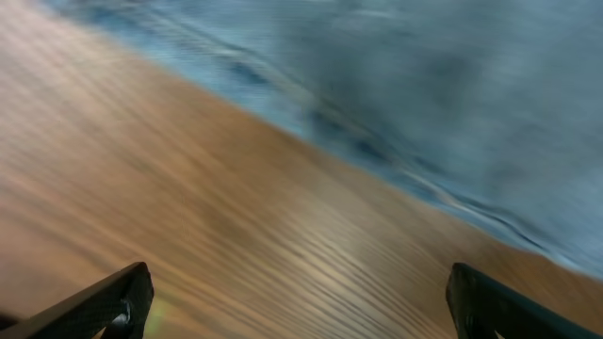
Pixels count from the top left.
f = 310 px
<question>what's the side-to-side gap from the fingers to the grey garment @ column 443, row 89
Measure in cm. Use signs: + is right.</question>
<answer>5.3</answer>
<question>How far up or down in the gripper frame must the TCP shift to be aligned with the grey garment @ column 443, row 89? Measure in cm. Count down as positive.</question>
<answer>-4.9</answer>
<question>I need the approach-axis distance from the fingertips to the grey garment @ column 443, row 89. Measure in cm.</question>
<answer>4.4</answer>
